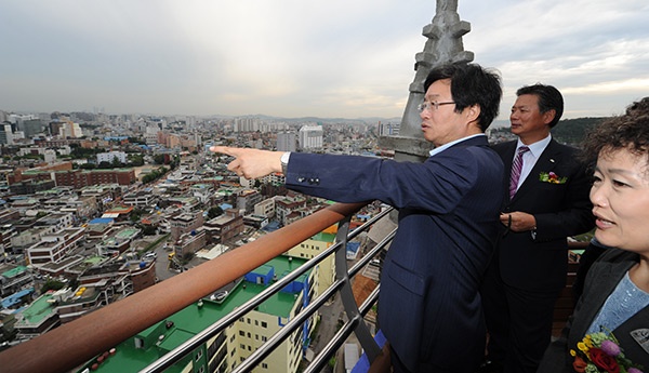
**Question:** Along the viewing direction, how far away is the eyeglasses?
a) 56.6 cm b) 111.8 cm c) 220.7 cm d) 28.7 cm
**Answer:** b)

